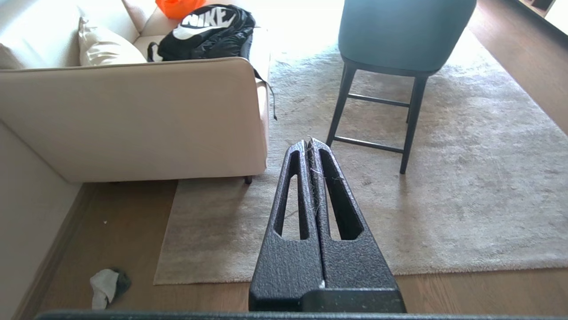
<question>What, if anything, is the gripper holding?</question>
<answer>The gripper is not holding anything.</answer>
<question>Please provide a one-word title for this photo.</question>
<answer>Lounge</answer>
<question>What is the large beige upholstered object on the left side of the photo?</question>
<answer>It is a sofa.</answer>
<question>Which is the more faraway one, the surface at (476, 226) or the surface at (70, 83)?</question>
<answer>The surface at (476, 226).</answer>
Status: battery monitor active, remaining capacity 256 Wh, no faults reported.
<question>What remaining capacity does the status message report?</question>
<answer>The status message reports a remaining capacity of 256 Wh.</answer>
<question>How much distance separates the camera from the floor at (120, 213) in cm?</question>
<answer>About 127.0 cm.</answer>
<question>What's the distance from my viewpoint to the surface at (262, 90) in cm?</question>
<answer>About 108.5 cm.</answer>
